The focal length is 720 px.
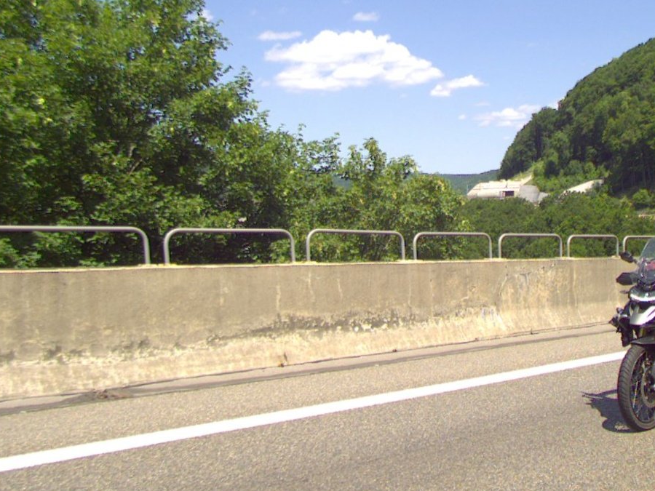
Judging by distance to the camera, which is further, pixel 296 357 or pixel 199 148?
pixel 199 148

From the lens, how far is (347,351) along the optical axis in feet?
30.0

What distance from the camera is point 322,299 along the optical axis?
9.16 meters

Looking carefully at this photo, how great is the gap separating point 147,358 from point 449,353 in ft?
12.5

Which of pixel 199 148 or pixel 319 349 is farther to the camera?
pixel 199 148

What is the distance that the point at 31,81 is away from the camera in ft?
44.9

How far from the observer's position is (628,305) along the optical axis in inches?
246

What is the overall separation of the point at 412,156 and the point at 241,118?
4.24m

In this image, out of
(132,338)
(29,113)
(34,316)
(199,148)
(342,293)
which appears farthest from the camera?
(199,148)

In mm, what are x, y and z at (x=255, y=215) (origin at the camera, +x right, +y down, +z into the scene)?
(-1547, -633, 15903)

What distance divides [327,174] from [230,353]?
9.29 m

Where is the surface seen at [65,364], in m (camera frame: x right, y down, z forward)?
(-2.53, 1.11, 7.29)

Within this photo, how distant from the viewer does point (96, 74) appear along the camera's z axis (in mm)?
13737

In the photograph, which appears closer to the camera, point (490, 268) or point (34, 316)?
point (34, 316)

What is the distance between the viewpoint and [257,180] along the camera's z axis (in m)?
15.4

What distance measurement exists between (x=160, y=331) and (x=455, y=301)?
4.50 metres

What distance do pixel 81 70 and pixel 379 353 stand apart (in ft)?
25.8

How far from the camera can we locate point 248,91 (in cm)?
1568

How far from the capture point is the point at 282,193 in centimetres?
1739

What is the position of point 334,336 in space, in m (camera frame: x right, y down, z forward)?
(0.11, 1.11, 9.17)

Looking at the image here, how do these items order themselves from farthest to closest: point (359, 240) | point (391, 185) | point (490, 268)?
point (391, 185) > point (359, 240) > point (490, 268)

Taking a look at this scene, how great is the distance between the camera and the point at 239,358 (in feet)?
27.3

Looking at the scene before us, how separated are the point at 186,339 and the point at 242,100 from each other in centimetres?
902
